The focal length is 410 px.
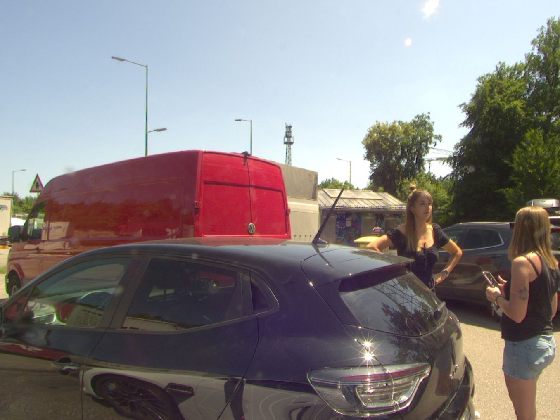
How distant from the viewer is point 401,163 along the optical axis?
64.6 meters

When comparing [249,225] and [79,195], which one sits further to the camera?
[79,195]

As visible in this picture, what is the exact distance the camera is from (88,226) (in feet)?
21.9

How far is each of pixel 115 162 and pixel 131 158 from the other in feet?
1.59

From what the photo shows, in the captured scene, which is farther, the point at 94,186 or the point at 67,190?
the point at 67,190

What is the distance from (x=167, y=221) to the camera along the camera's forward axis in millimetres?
5303

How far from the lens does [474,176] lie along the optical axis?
48287mm

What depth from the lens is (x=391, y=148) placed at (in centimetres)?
6372

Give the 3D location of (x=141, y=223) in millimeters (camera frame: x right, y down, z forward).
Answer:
(-1855, 183, 5675)

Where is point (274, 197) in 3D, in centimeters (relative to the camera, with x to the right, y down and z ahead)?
(-8, -17, 605)

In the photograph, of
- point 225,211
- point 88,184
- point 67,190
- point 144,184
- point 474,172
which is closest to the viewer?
point 225,211

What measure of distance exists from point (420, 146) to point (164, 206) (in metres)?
61.9

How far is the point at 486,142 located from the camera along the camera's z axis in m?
50.0

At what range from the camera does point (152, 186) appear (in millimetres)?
5671

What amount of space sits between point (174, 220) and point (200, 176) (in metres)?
0.63

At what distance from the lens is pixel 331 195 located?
30.4m

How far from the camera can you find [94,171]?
685cm

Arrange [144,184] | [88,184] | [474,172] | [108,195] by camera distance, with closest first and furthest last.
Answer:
[144,184]
[108,195]
[88,184]
[474,172]

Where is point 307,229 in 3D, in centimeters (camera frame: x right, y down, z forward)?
(63, 42, 916)

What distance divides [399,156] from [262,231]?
6061 centimetres

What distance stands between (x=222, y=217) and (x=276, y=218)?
1028 mm

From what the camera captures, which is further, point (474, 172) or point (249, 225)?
point (474, 172)

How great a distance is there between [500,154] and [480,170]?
15.4 feet
